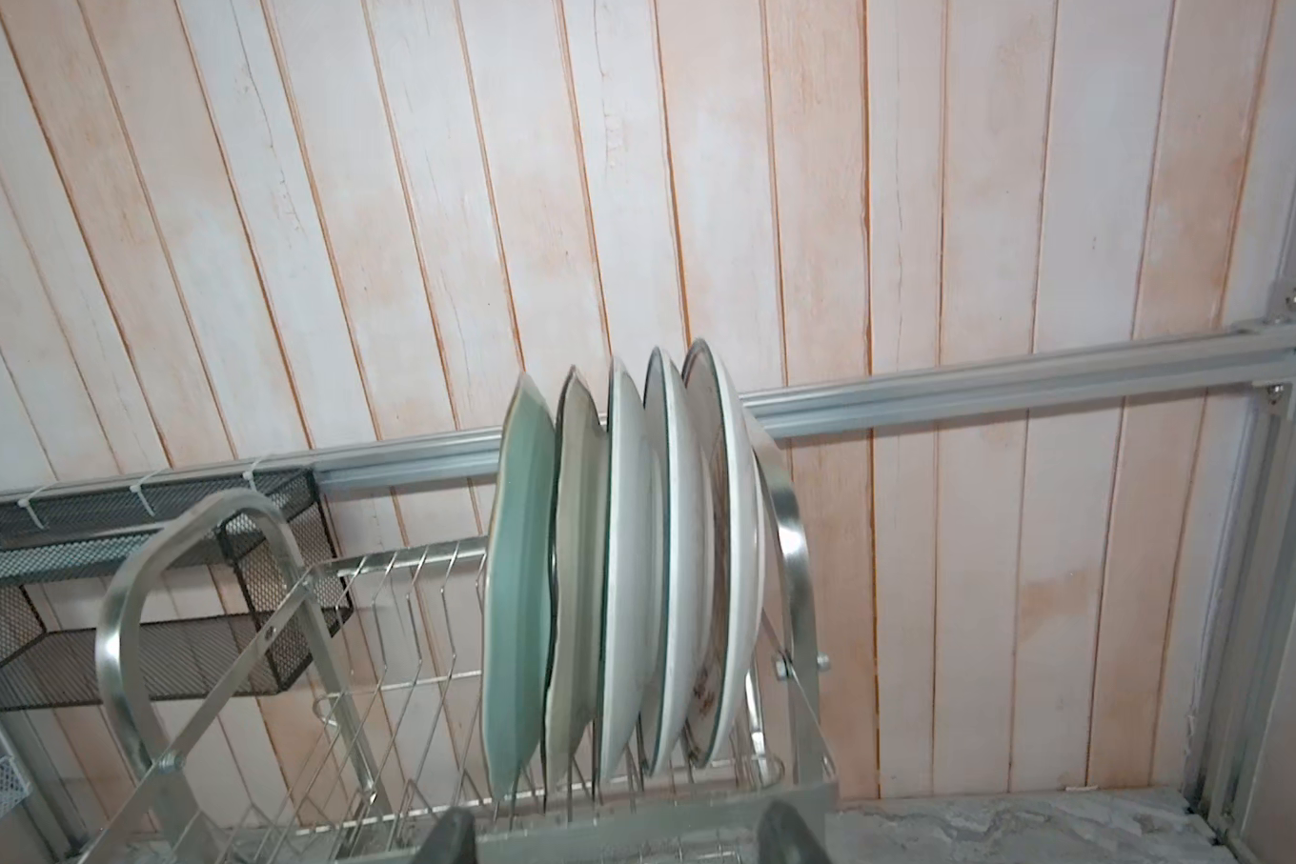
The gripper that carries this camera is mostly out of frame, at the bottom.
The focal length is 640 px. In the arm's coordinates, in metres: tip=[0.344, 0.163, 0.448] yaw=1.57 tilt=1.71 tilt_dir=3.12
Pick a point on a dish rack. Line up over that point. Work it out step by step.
Dish rack: at (114, 647)
Where the gripper would land: below the image
Gap right in the image ≈ -0.238 m
Gap up in the image ≈ 0.185 m
Image right, in the arm's axes = (cos(yaw), sin(yaw)) = (cos(1.57), sin(1.57)) = (0.001, 1.000)
Image up, in the arm's axes = (-sin(yaw), cos(yaw)) = (-1.000, 0.001)
Move = gap right × image right + gap up × image up = -0.238 × (0.001, 1.000) + 0.185 × (-1.000, 0.001) = (-0.185, -0.238) m
Target = tip + move = (0.344, 0.163) + (-0.185, -0.238) = (0.159, -0.075) m
Distance to move = √((-0.185)² + (-0.238)²) = 0.301 m
Lined up before moving (within 0.02 m)? 0.301 ≥ 0.02, so no
